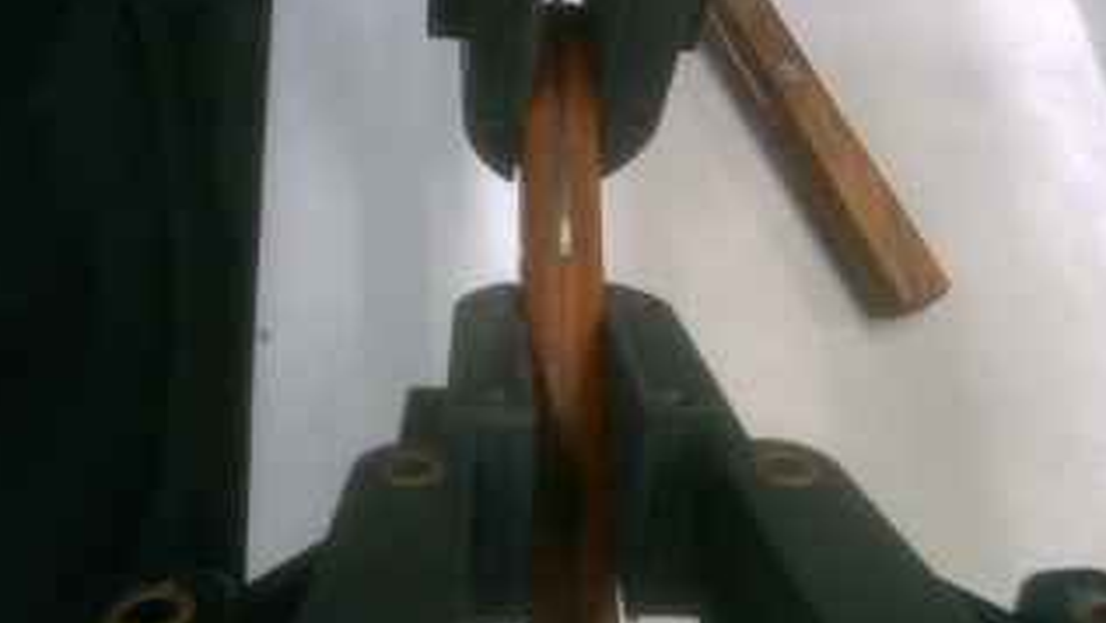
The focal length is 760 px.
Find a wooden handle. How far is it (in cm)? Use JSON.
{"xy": [890, 257], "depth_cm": 16.6}
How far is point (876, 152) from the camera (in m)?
0.187
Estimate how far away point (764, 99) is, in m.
0.179
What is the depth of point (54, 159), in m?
0.198
